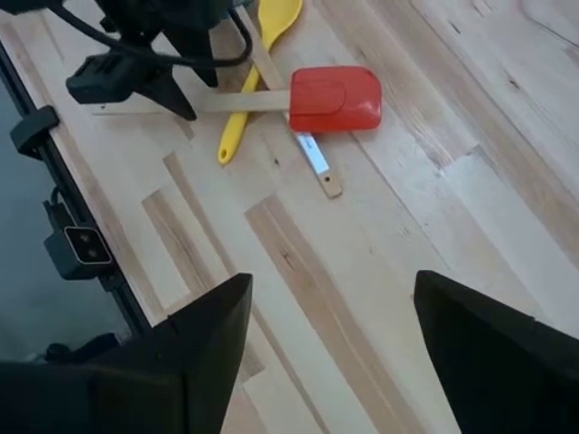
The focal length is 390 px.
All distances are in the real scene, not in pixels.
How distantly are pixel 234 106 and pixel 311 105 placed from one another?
0.264ft

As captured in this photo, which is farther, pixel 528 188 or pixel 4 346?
pixel 4 346

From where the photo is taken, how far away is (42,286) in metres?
1.341

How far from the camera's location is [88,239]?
39.1cm

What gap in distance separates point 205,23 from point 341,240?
0.218 m

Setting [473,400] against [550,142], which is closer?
[473,400]

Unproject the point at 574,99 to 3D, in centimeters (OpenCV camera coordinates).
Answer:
(25.7, -10.6, 34.3)

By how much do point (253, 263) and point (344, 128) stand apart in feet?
0.509

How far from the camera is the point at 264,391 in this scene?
36.6 cm

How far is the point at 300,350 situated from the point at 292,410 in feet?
0.181

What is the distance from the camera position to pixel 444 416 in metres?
0.333

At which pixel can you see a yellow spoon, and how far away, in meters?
[234, 121], 0.393 meters

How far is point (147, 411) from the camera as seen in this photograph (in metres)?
0.049

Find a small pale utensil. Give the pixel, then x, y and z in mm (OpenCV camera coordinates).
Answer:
(314,163), at (24, -51, 370)

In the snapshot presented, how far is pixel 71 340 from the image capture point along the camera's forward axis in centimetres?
129.3

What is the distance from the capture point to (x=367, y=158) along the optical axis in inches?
14.73

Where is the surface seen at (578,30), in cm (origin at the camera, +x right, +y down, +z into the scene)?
(26.4, -17.0, 34.9)

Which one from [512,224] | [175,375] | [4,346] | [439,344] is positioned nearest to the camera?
[175,375]

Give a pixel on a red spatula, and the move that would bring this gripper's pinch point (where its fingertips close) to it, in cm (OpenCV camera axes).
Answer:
[334,97], offset (2.9, -12.8, 24.6)

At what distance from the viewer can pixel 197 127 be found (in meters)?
0.414
